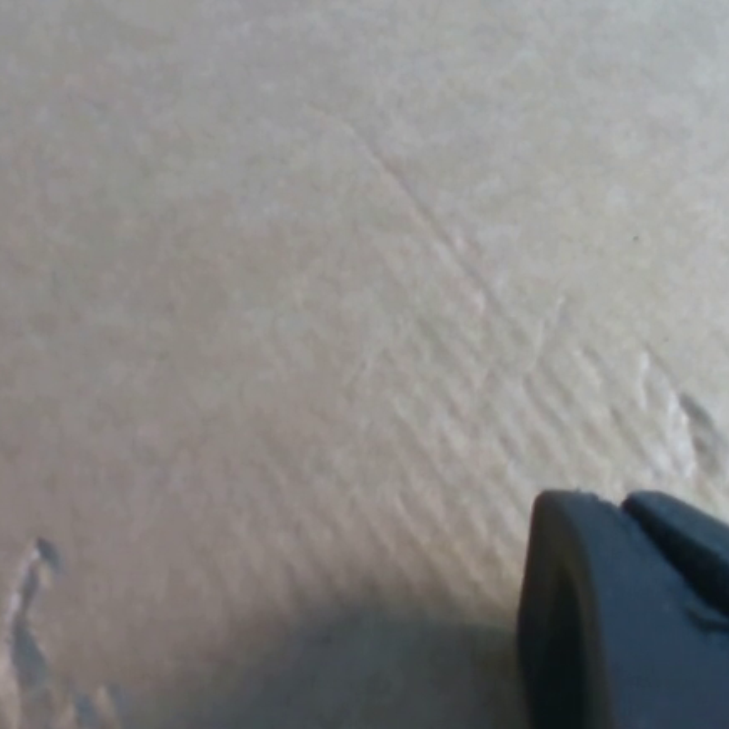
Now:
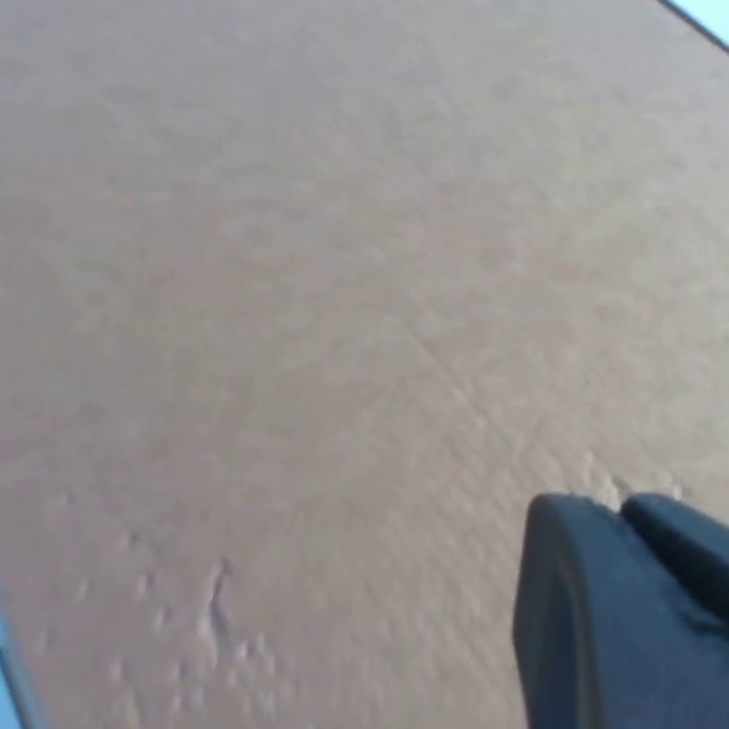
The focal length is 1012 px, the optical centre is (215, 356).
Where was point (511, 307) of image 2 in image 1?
[523, 116]
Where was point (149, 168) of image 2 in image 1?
out of view
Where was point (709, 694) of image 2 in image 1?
on the gripper
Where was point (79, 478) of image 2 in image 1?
out of view
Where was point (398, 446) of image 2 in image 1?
[347, 336]
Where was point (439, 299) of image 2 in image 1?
[414, 97]
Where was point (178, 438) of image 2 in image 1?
out of view
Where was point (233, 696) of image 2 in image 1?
out of view
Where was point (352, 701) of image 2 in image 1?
out of view
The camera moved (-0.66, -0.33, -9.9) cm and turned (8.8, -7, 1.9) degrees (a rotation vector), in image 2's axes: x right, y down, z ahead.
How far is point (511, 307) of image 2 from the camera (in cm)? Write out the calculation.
Match in image 1: (523, 116)
Lens distortion: small
Without the rotation = (523, 116) rotated by (-8.8, 7, -1.9) degrees = (648, 256)
Disparity in x = 648 - 511 = 137 px
Pixels from centre = 648 - 215 = 433 px
Depth = (focal length · move right - pixels from centre · move ahead) / disparity = (1012 · (-0.66) - 433 · (-9.9)) / 137 = (-667.92 - (-4286.7)) / 137 = 3618.78 / 137 = 26.4 cm
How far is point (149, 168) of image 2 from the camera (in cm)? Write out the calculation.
Match in image 1: out of view, so can't triangulate
Depth ≈ 29.6 cm
